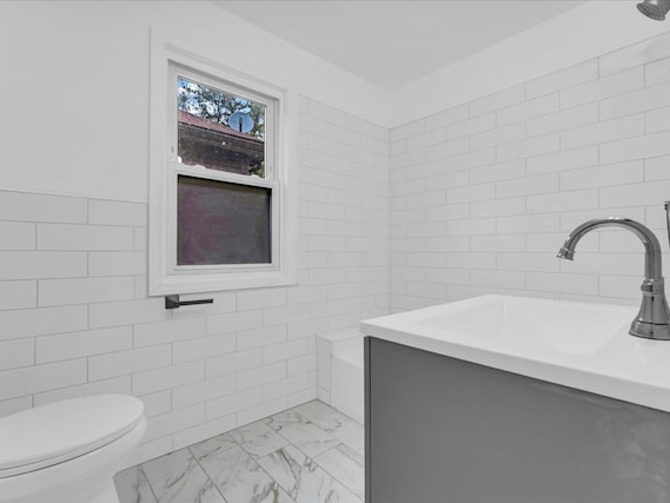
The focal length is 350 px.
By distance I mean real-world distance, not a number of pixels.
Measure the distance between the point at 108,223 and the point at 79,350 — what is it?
1.82 feet

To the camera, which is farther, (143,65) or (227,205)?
(227,205)

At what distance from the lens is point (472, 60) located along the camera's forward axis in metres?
2.38

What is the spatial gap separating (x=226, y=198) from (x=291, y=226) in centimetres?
42

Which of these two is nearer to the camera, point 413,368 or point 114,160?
point 413,368

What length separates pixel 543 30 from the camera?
6.77 feet

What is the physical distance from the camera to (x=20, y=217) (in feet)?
4.41

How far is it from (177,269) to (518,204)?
1.99 metres

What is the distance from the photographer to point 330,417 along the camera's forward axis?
2.13 metres

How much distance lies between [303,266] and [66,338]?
127 centimetres

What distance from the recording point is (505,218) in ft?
7.26

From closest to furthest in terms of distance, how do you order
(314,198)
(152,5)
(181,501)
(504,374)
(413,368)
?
(504,374) → (413,368) → (181,501) → (152,5) → (314,198)

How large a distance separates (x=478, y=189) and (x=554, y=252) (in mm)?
597

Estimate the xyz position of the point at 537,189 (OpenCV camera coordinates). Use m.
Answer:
(1.17, -0.36, 2.08)

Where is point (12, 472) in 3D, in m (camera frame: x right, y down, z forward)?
(-0.87, 0.59, 0.93)

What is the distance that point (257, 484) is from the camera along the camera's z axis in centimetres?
151

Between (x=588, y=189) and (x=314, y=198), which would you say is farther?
(x=314, y=198)

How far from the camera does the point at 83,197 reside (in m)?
1.48

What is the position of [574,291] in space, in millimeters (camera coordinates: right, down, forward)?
(1291, 217, 1947)

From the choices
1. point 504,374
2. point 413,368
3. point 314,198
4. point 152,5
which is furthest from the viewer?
point 314,198

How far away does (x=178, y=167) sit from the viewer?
1.82 meters

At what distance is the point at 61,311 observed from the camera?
144 centimetres

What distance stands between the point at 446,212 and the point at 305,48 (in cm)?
145
